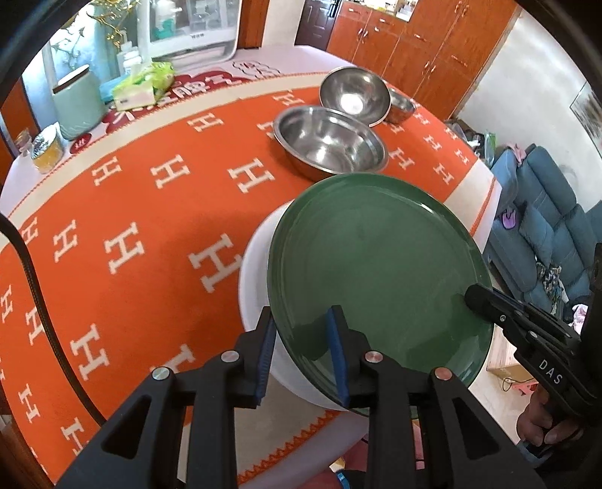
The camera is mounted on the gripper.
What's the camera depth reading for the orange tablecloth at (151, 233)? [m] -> 0.211
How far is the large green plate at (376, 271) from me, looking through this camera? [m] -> 0.153
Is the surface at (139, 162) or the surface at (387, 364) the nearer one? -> surface at (387, 364)
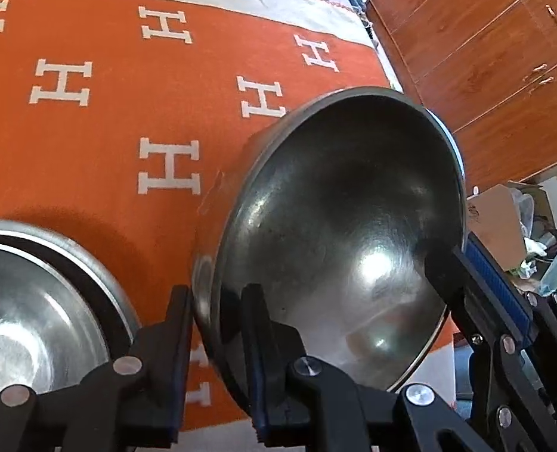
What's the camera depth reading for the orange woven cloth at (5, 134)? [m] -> 0.197
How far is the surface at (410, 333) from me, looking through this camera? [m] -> 0.146
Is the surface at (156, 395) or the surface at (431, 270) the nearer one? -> surface at (156, 395)
